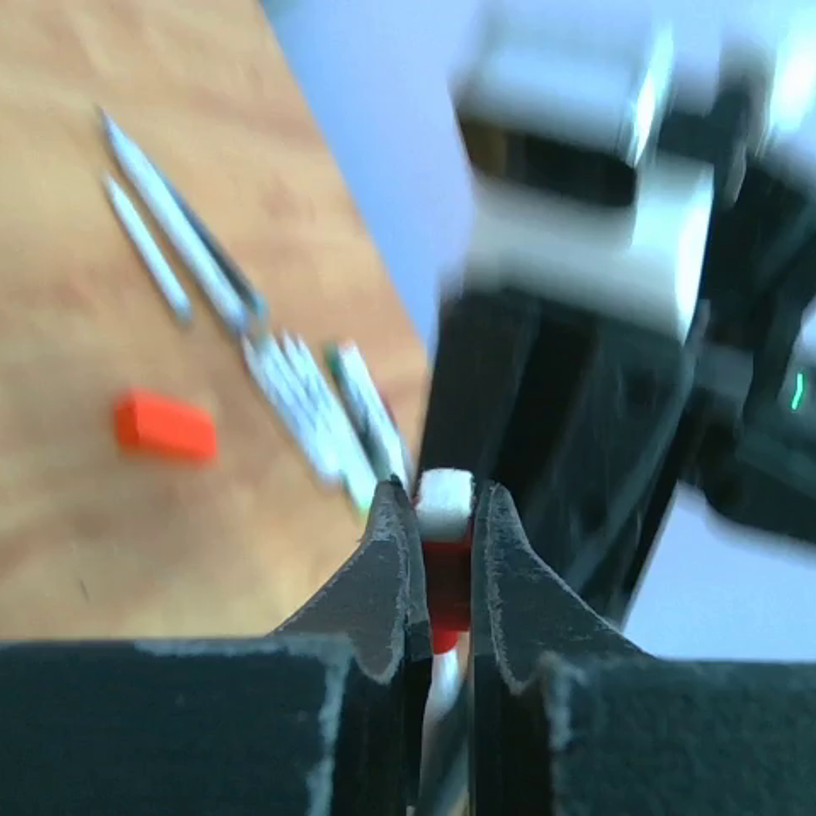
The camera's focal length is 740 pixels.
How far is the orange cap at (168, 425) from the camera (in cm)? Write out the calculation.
Real span ~ 5.1 cm
Edge pixels: (115, 417), (214, 433)
Apparent span = sqrt((214 - 115)**2 + (433 - 417)**2) = 100 px
Distance from the camera = focal length * real span / apparent span = 740 * 5.1 / 100 = 37.7 cm
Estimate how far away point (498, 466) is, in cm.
16.5
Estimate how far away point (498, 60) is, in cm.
14.0
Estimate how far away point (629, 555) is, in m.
0.20
